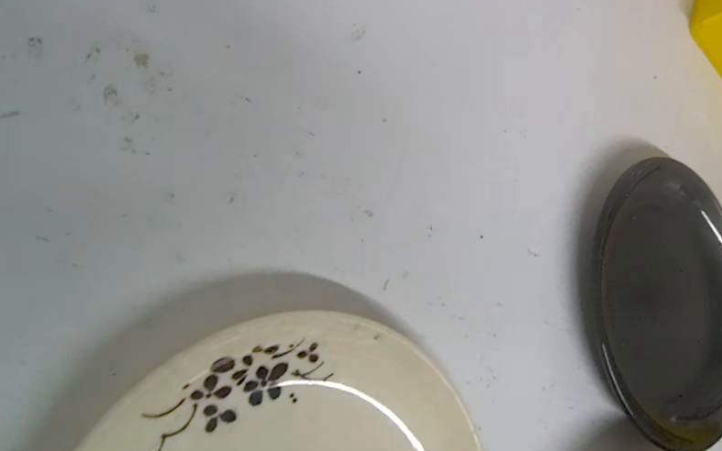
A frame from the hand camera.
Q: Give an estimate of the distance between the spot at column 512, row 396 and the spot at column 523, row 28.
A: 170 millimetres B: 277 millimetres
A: A
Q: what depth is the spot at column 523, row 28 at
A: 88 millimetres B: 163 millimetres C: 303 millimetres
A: C
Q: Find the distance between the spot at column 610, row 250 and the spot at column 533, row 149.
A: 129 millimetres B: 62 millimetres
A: B
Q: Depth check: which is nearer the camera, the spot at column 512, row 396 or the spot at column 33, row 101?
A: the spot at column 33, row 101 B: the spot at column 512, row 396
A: A
